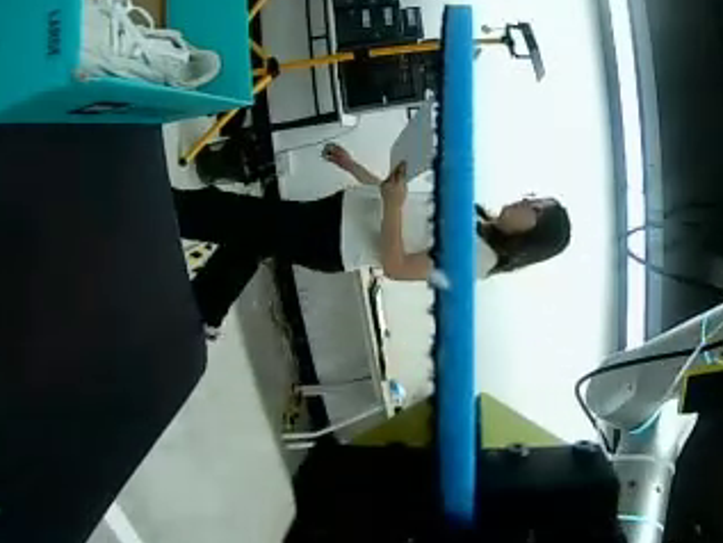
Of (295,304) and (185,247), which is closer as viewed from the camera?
(185,247)

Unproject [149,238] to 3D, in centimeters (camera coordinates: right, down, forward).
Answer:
(-30.6, -3.9, 64.0)

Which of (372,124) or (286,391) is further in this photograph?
(286,391)

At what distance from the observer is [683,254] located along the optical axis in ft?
9.102

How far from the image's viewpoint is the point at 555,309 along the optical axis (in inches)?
129.16

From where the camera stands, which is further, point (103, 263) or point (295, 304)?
point (295, 304)

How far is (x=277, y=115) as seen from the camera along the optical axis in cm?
310.6

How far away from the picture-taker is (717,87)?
240.3 centimetres

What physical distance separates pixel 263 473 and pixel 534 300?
2.187 metres

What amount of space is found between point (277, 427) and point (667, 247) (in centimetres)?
288.2

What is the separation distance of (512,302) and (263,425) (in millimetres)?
1895

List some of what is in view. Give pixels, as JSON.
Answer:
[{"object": "insole", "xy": [457, 261]}]

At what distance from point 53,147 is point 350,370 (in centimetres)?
339.3

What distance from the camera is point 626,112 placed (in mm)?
2591

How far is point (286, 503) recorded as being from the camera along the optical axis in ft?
9.476

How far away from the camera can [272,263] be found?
3.431 m

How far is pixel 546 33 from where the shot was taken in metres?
2.767

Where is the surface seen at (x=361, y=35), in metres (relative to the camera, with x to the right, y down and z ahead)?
(-0.043, -1.339, 2.519)
